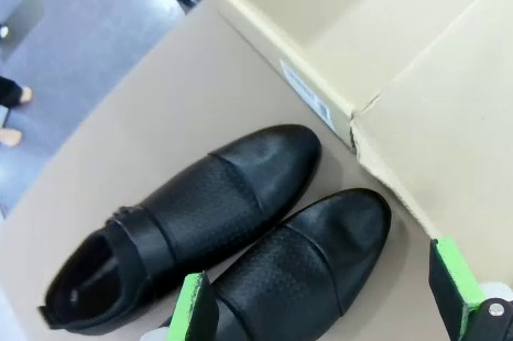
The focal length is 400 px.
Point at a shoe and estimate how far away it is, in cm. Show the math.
Position in the image: (229, 198)
Edge pixels: (156, 190), (205, 267)
Apparent size = √((205 − 156)² + (267 − 190)²) = 91 px
Real size ≈ 7.3 cm
Depth = focal length × real size ÷ apparent size = 400 × 7.3 ÷ 91 = 32.1 cm
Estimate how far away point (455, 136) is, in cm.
21.5
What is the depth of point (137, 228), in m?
0.283
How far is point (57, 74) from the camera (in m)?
1.708
